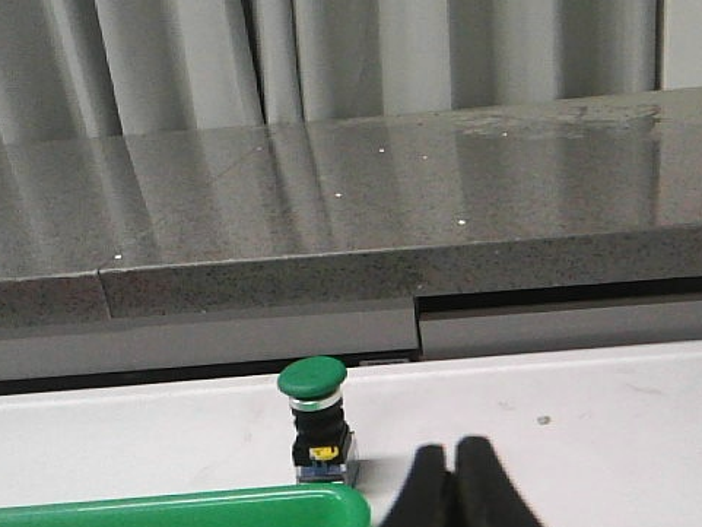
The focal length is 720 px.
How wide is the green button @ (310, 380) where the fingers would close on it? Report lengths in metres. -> Somewhere near 0.037 m.
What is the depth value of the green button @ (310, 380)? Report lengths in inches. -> It's 15.5 in away.
